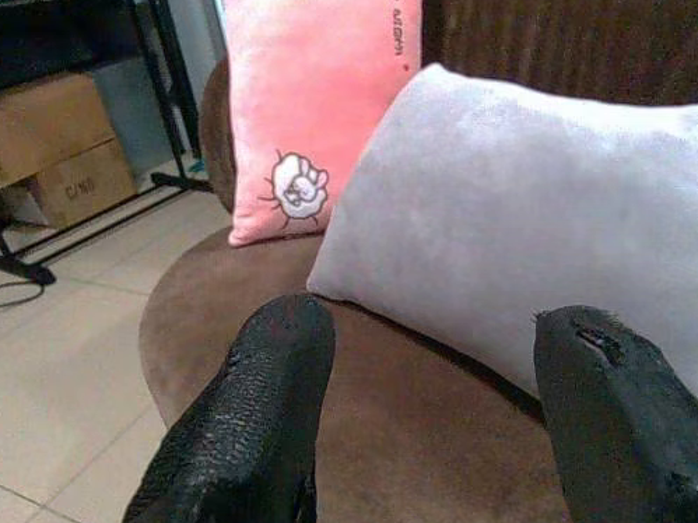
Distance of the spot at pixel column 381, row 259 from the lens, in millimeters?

approximately 511 mm

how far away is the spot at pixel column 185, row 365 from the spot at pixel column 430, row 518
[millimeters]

approximately 302 mm

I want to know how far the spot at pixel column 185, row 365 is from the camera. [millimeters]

approximately 594 mm

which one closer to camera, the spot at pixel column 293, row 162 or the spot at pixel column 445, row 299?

the spot at pixel column 445, row 299

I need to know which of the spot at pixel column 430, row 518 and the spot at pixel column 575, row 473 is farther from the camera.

the spot at pixel column 430, row 518

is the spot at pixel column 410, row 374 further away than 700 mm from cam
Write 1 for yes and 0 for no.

0

